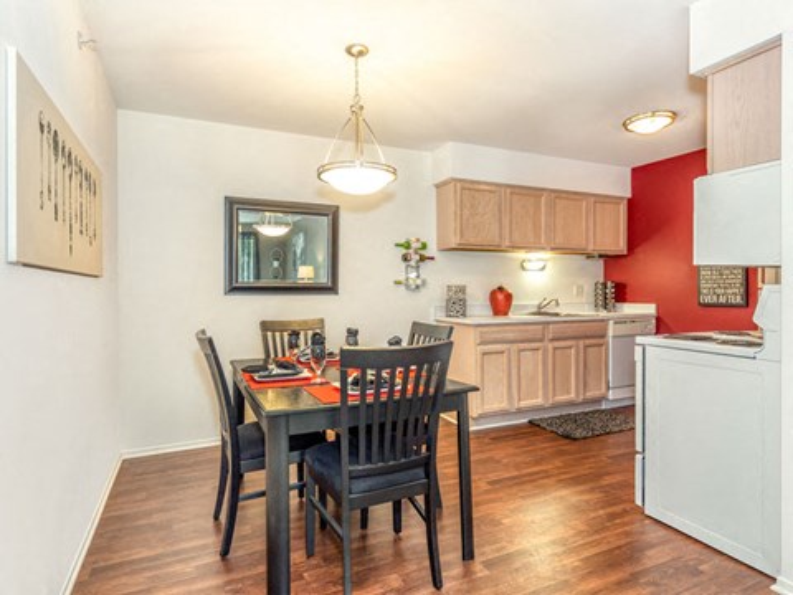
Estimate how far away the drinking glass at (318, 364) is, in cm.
231.4
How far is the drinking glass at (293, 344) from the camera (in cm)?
281.0
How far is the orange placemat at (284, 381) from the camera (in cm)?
221.1
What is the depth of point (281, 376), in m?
2.334
